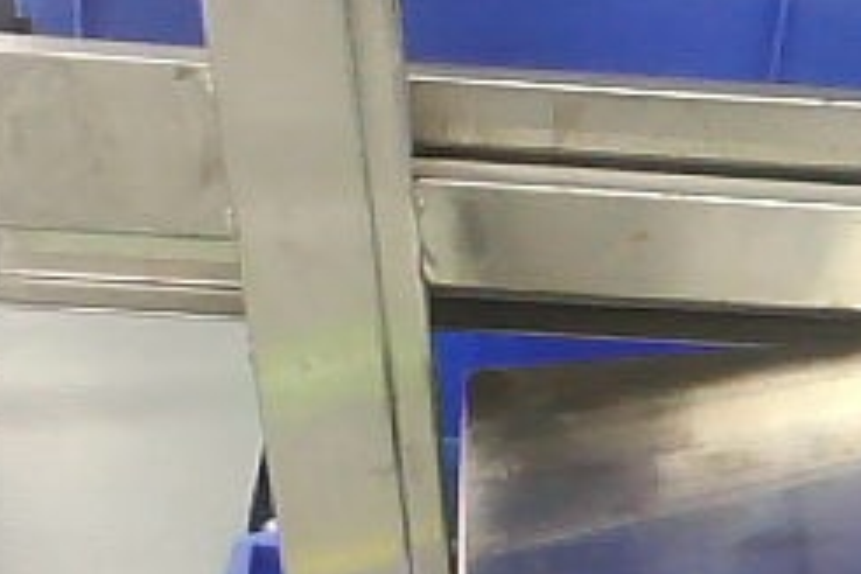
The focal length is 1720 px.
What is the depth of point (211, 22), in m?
0.564
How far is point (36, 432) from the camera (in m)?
2.474
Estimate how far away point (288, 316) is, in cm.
60.0
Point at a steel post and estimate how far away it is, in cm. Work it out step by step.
Position in the image: (306, 152)
Opposite edges: (231, 203), (412, 182)
Apparent size = sqrt((412 - 231)**2 + (203 - 182)**2) = 182 px
Real size ~ 6.2 cm
Depth = focal length * real size / apparent size = 1720 * 6.2 / 182 = 58.6 cm
